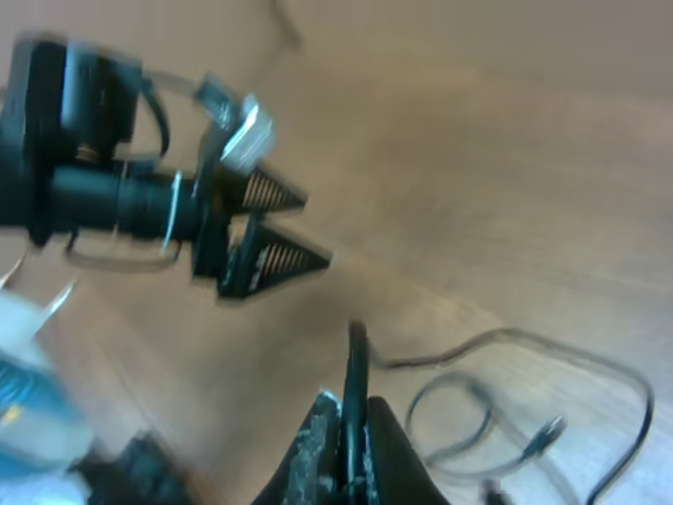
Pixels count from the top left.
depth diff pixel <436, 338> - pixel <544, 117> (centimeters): -9.8
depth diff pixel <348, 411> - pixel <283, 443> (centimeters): -46.4
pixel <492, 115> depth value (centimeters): 67.1
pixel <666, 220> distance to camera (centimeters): 47.9
